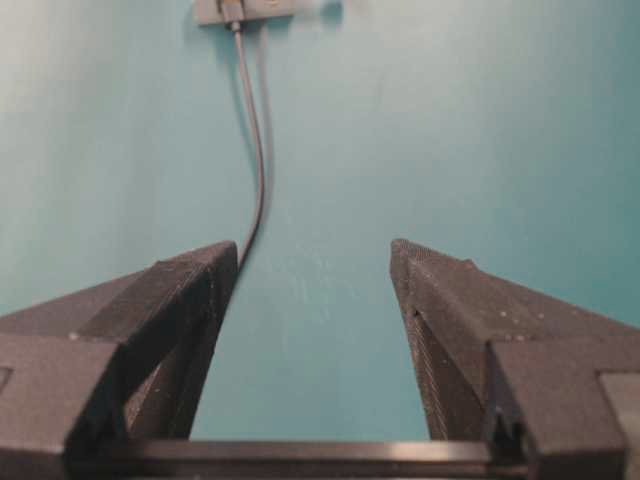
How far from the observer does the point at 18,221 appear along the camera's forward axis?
367 mm

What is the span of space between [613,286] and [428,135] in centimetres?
13.8

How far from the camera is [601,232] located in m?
0.369

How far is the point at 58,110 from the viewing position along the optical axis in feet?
1.333

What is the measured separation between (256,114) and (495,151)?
0.489 ft

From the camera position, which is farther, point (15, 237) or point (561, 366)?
point (15, 237)

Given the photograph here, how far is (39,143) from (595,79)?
14.04 inches

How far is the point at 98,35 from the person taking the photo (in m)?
0.446

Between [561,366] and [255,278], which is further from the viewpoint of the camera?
[255,278]

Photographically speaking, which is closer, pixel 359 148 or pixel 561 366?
pixel 561 366

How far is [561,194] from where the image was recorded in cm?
38.0

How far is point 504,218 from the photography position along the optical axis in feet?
1.219

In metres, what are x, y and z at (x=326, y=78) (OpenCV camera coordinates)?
(0.007, -0.112, 0.424)

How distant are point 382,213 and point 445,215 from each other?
3.6 centimetres

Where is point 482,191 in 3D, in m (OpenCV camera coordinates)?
(0.097, -0.034, 0.381)

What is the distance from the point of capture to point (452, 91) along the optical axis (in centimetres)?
42.0

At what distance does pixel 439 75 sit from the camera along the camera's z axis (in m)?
0.428

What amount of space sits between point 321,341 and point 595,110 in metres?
0.232

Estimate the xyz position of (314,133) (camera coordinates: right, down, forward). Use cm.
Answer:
(-0.1, -7.1, 40.0)

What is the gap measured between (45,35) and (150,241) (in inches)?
7.56

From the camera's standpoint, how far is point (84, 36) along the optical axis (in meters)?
0.445
